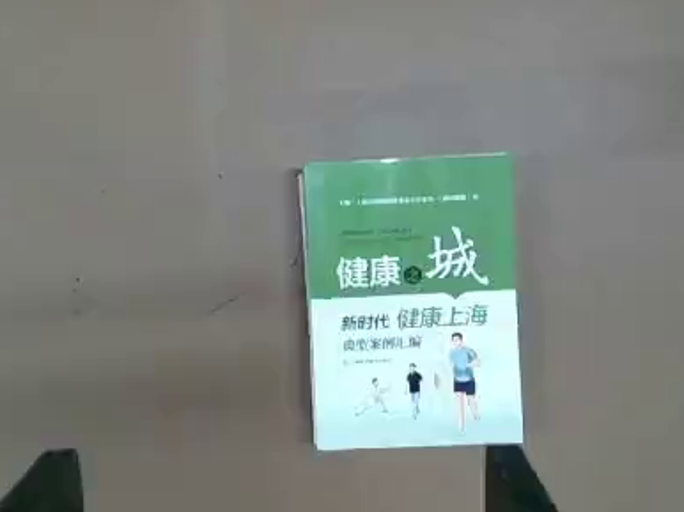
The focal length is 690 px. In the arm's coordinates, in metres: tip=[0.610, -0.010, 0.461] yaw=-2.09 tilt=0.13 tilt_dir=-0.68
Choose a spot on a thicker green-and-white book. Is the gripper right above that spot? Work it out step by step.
Thicker green-and-white book: pixel (413, 296)
Where the gripper would land: (308, 280)
Offset right in the image ≈ 0.087 m
Offset up in the image ≈ -0.015 m
Image right, in the arm's axes = (cos(yaw), sin(yaw)) = (cos(-2.09), sin(-2.09)) = (-0.496, -0.868)
Image up, in the arm's axes = (-sin(yaw), cos(yaw)) = (0.868, -0.496)
Move = offset right * image right + offset up * image up = 0.087 * (-0.496, -0.868) + (-0.015) * (0.868, -0.496) = (-0.056, -0.068) m
Target = tip + move = (0.610, -0.010) + (-0.056, -0.068) = (0.554, -0.078) m
Distance to move = sqrt((-0.056)^2 + (-0.068)^2) = 0.088 m
Lined up (within 0.02 m)? 0.088 >= 0.02, so no
